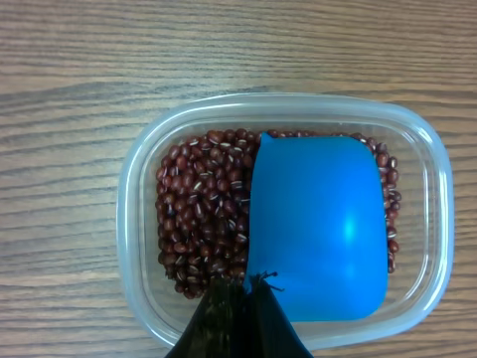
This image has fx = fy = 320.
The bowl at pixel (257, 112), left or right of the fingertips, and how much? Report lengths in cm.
Maybe 0.4 centimetres to the right.
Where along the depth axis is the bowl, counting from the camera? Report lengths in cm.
Looks like 14.7 centimetres.
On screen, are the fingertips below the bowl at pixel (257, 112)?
Yes.
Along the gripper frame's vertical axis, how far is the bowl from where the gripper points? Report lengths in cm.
3.7 centimetres up.
